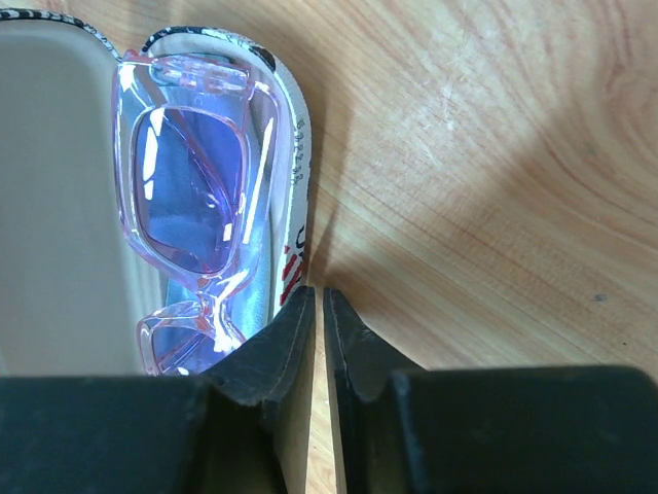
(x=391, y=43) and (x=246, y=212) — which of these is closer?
(x=391, y=43)

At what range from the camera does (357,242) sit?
13.6 cm

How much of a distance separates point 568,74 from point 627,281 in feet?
0.157

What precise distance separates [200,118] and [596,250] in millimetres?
111

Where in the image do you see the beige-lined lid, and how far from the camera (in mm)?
[6,184], 125 mm

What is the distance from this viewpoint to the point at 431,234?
0.398 ft

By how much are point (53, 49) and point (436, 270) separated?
125 millimetres

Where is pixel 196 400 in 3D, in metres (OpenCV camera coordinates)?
(-0.011, 0.012, 0.036)

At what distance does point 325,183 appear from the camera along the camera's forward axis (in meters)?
0.134

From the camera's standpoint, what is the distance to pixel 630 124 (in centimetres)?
8.7

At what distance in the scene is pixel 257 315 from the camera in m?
0.152

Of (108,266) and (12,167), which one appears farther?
(108,266)

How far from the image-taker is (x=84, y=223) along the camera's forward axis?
0.475 ft

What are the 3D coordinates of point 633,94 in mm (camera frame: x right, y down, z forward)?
(59, -30, 85)

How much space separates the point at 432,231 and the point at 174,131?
84mm

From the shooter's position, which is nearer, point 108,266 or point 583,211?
point 583,211

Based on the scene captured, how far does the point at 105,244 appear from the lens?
0.502 ft

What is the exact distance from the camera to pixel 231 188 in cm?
13.9
